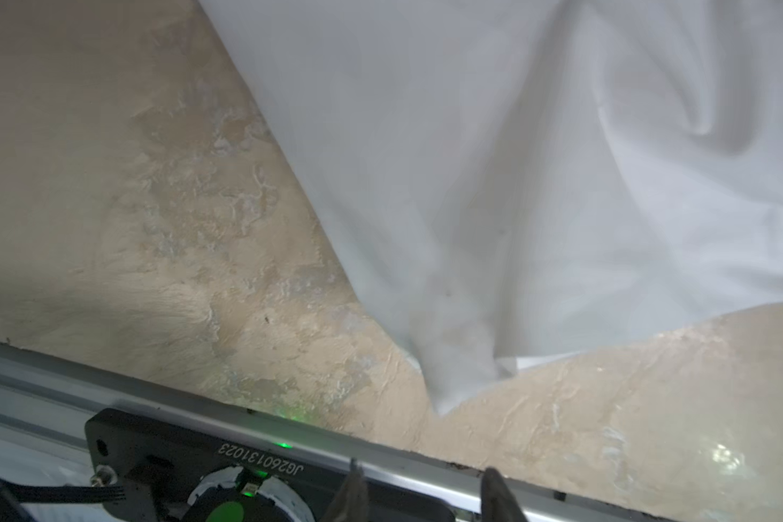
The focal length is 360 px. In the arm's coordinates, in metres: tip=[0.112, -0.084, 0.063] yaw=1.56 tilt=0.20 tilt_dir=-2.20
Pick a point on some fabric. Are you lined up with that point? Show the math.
Fabric: pixel (590, 157)
Spot straight below the gripper: (444, 361)
Offset right in the image ≈ 0.045 m
Offset up in the image ≈ 0.075 m
Image right, in the arm's axes = (cos(yaw), sin(yaw)) = (cos(1.56), sin(1.56)) = (0.011, 1.000)
Image up, in the arm's axes = (-sin(yaw), cos(yaw)) = (-1.000, 0.011)
Move = offset right · image right + offset up · image up = 0.045 · (0.011, 1.000) + 0.075 · (-1.000, 0.011) = (-0.075, 0.046) m
New position = tip + move = (0.112, -0.084) + (-0.075, 0.046) = (0.037, -0.038) m
Length of the move = √((-0.075)² + 0.046²) = 0.088 m
Lined up (within 0.02 m)? 0.088 ≥ 0.02, so no
